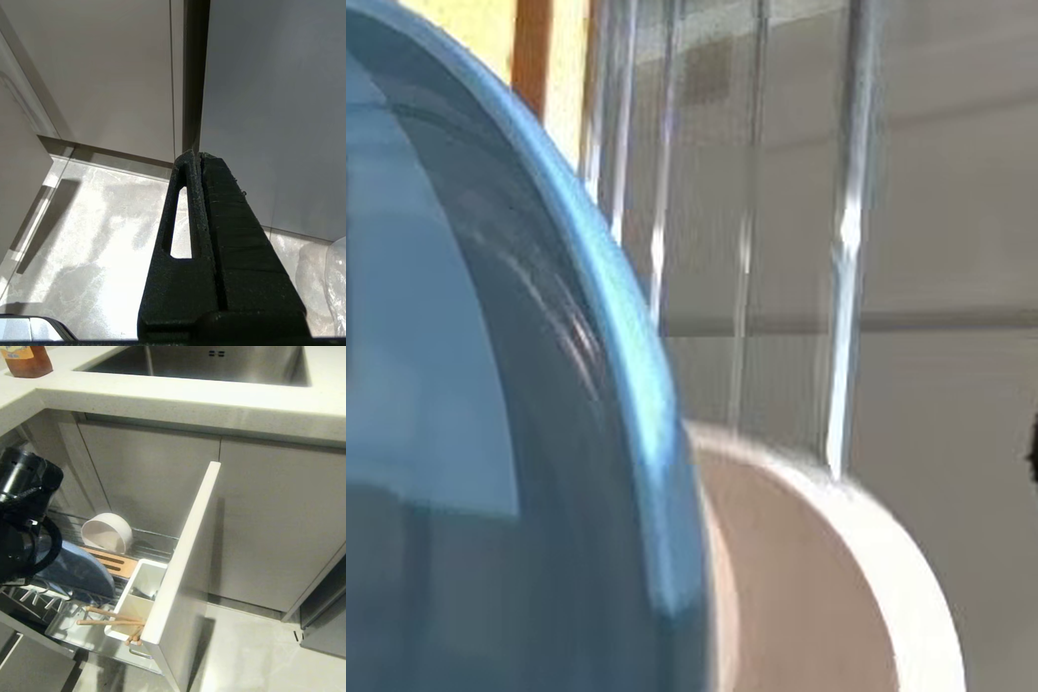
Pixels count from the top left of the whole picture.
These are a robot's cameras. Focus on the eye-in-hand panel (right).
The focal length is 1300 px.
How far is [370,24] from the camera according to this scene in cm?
19.3

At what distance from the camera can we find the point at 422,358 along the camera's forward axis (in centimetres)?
21.0

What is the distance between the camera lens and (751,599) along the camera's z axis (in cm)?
28.4

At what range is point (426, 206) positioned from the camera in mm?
204

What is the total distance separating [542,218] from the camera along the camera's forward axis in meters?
0.17

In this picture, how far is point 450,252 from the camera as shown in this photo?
20.2cm

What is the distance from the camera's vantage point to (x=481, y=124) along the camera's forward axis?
0.604ft

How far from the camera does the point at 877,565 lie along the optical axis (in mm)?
271

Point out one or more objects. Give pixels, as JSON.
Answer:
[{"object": "plate", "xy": [391, 601]}]
